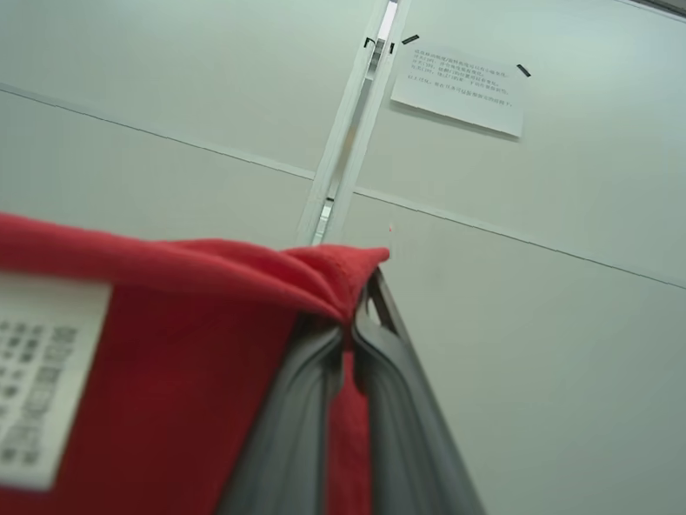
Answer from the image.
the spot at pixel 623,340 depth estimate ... 28 in.
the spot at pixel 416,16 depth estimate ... 33 in.
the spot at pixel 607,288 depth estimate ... 28 in.
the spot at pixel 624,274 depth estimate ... 29 in.
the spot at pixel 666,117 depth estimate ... 32 in.
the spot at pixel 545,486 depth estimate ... 25 in.
